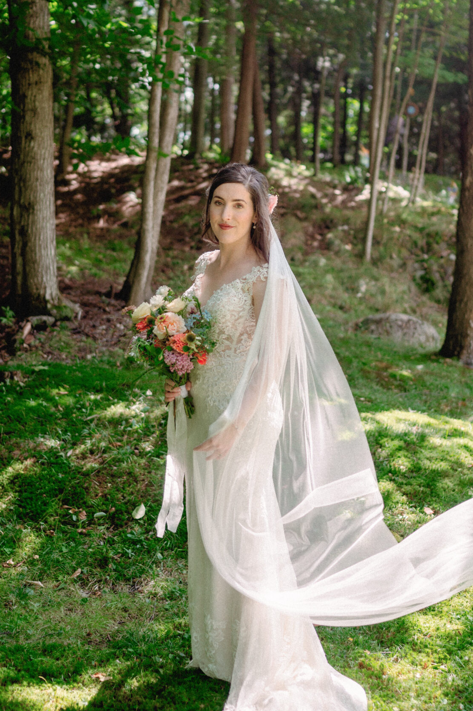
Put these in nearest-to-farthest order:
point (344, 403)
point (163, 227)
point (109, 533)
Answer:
1. point (344, 403)
2. point (109, 533)
3. point (163, 227)

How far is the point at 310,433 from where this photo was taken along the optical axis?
3871 mm

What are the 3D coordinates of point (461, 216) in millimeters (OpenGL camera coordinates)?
(3017, 1863, -9540)

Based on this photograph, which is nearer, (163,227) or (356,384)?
(356,384)

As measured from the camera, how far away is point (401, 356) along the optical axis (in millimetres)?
9866

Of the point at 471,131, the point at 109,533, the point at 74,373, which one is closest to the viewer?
the point at 109,533

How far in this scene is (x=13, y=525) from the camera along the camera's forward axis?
566cm

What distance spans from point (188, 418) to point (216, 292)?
0.68 metres

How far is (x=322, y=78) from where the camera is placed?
77.7ft

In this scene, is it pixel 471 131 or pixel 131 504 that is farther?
pixel 471 131

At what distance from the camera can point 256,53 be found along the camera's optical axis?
15941 mm

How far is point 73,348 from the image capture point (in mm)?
8216

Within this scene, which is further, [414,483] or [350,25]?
[350,25]

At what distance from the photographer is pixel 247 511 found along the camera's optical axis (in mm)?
3599

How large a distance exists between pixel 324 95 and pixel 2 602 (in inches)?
1230

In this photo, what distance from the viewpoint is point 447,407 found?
8.26 m

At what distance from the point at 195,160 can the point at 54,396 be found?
11.5 meters

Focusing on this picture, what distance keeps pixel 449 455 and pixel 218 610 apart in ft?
12.4

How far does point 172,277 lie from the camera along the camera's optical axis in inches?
473

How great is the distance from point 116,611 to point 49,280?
4879 millimetres

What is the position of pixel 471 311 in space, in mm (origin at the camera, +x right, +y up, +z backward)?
(3216, 598, -9751)

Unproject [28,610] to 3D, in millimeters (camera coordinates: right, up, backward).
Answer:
(-1349, -1652, -4718)

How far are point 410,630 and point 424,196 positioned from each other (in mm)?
14671
